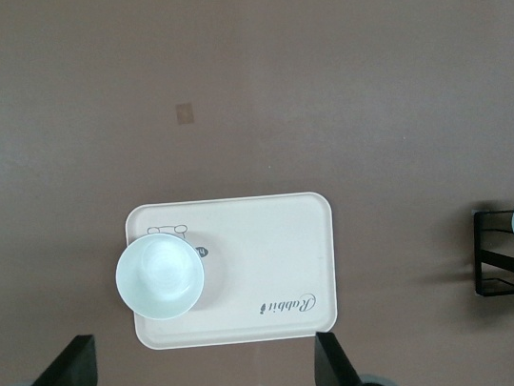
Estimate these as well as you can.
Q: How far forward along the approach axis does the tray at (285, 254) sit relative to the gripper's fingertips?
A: 392 mm from the fingertips.
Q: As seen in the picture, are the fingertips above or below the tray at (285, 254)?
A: In the picture, the fingertips are below the tray at (285, 254).
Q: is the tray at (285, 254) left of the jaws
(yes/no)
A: no
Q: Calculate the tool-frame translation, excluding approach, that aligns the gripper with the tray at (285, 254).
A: The gripper should go 92 mm right and 55 mm down.
